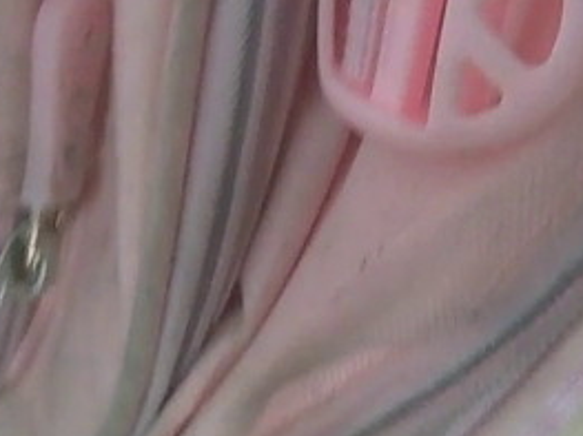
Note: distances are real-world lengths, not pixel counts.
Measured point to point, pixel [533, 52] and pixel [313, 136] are 1.3 inches apart.
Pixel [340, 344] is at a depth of 4.7 inches.
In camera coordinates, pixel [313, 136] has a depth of 4.5 inches.
